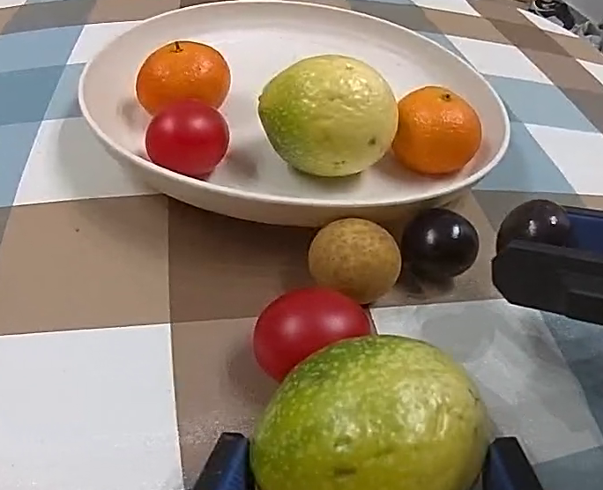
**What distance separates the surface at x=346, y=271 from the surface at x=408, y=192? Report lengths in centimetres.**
7 centimetres

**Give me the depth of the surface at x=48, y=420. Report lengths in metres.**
0.14 metres

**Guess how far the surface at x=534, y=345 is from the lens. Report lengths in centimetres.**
18 centimetres

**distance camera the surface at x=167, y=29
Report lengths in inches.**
11 inches

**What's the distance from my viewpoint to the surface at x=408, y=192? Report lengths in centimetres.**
22 centimetres

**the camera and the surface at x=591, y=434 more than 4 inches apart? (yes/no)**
Yes

